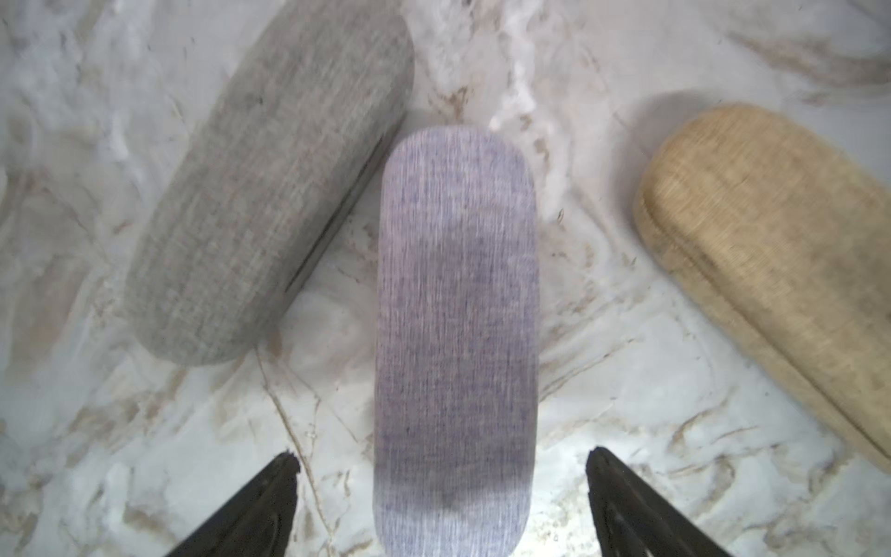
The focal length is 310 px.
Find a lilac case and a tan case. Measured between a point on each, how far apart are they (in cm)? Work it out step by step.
Lilac case: at (455, 314), depth ≈ 11.1 cm
Tan case: at (762, 251), depth ≈ 10.6 cm
Offset in the image plane ≈ 10.6 cm
Depth offset = 11.1 − 10.6 = 0.5 cm
Distance = √(offset in the image plane² + depth offset²) = √(10.6² + 0.5²) = 10.6 cm
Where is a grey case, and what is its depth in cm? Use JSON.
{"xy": [270, 193], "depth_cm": 11.4}
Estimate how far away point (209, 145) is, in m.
0.117
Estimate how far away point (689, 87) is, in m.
0.142
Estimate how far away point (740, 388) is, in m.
0.135
